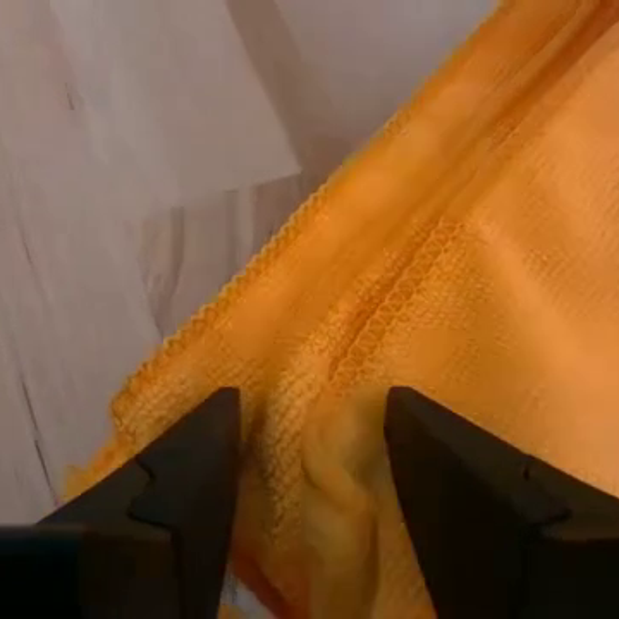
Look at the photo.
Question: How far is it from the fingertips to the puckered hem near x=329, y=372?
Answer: roughly 0.3 in

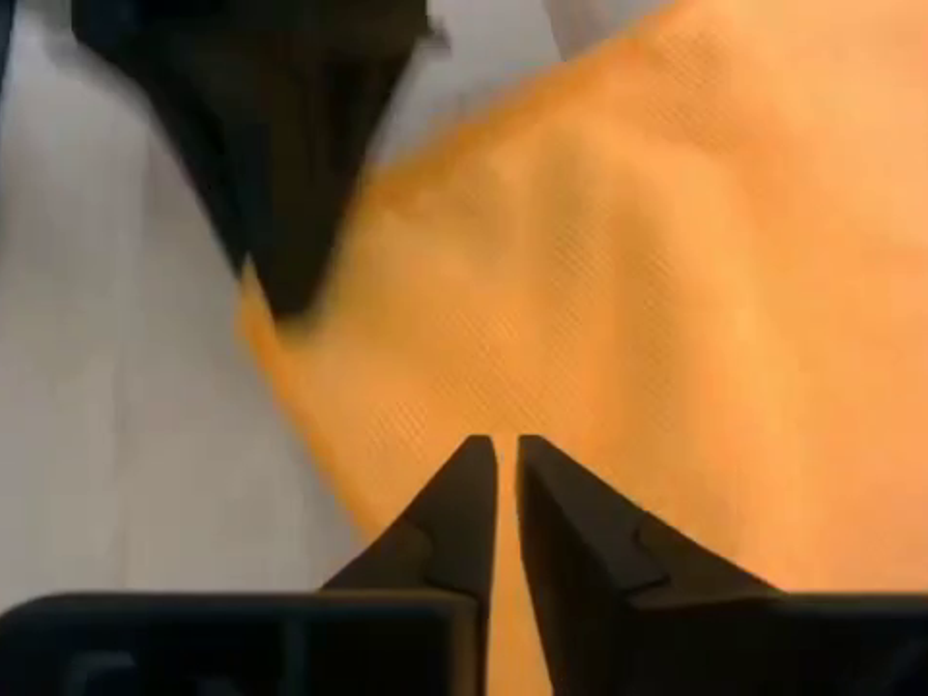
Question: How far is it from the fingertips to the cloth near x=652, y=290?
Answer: roughly 2.6 in

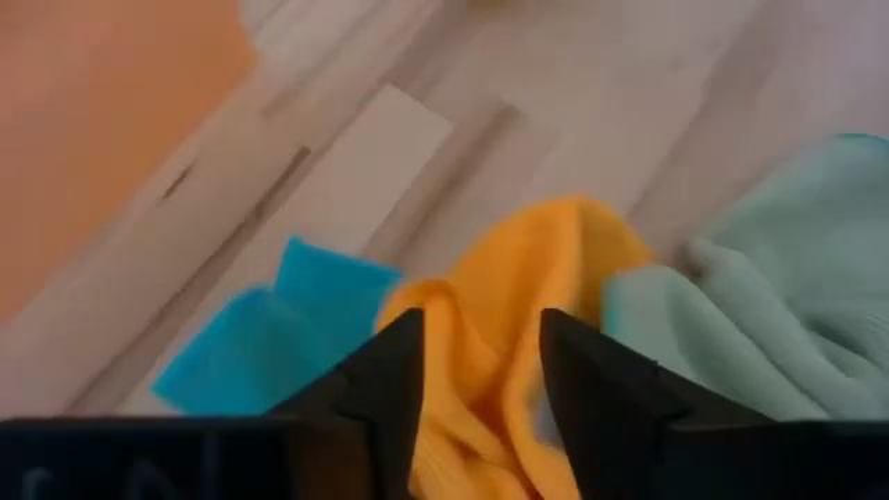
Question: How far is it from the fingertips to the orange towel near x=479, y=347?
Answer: roughly 2.3 in

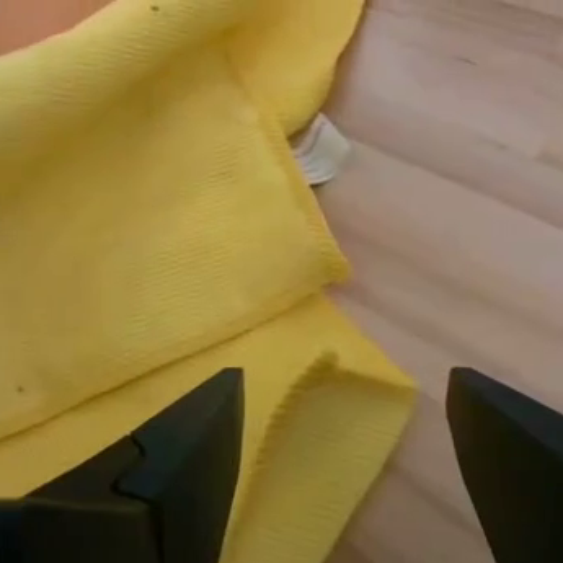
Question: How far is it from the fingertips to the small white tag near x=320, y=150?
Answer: roughly 4.8 in

